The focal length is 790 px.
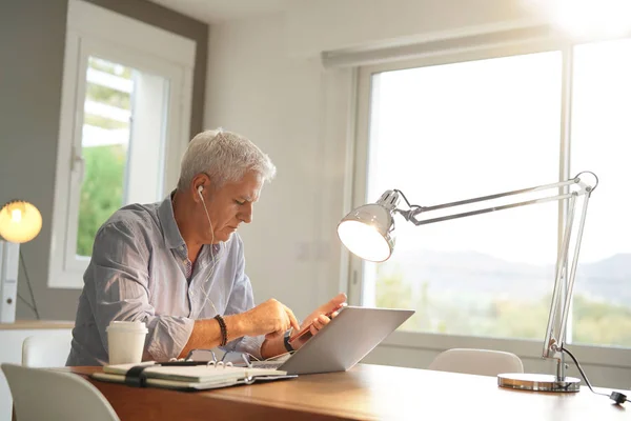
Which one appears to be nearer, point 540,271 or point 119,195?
point 540,271

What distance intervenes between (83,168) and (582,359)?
8.67 ft

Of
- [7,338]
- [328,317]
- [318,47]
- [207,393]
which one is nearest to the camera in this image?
[207,393]

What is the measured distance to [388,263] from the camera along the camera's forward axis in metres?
4.22

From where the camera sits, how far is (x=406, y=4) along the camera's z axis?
3941 mm

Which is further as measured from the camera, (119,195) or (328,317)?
(119,195)

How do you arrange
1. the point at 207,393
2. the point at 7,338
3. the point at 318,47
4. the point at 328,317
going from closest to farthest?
the point at 207,393, the point at 328,317, the point at 7,338, the point at 318,47

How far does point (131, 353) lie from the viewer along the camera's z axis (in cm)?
167

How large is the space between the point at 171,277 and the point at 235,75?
2.81 m

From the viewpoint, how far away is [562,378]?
1.82 metres

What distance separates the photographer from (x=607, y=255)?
11.5 ft

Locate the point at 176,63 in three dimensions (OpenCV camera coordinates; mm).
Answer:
(-835, -879, 4750)

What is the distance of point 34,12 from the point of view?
157 inches

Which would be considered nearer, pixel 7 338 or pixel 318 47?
pixel 7 338

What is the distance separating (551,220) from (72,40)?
102 inches

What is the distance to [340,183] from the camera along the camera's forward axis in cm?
432

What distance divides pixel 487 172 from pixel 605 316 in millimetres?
887

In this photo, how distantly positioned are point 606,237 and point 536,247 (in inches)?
13.1

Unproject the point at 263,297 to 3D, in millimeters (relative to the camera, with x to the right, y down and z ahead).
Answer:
(-299, 499, 4559)

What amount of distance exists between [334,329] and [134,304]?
49 centimetres

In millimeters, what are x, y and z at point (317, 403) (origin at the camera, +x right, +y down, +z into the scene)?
(3, 337, 1384)

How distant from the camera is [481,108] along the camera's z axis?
398 cm

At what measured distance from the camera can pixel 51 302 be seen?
4.03 metres
